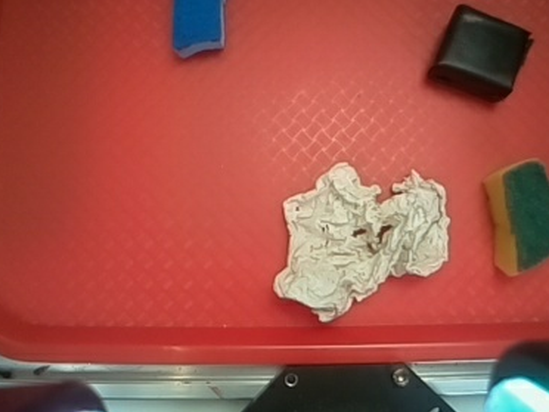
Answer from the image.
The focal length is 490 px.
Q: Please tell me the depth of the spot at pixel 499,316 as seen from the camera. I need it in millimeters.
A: 264 millimeters.
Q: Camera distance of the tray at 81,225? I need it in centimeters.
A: 28 centimeters.
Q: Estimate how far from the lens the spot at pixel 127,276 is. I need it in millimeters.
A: 279 millimeters.
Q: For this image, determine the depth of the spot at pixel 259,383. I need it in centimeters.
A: 27 centimeters.
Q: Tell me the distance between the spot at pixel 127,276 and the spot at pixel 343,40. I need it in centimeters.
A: 18 centimeters.
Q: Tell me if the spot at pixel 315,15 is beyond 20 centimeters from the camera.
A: Yes.
